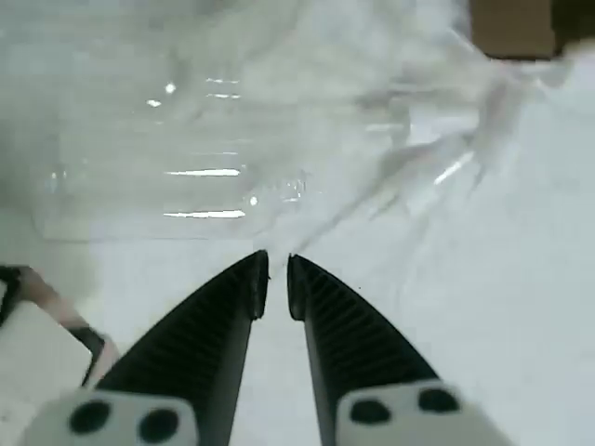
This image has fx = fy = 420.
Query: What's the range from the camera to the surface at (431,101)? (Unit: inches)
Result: 8.1 inches, roughly.
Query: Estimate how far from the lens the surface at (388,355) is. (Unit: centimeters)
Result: The surface at (388,355) sits about 9.5 centimeters away.
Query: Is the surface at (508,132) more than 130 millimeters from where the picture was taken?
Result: yes
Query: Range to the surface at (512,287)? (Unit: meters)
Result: Close to 0.249 meters.
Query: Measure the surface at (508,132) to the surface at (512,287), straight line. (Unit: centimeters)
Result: I'd say 9.3 centimeters.
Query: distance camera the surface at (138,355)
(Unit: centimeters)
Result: 9.2 centimeters.
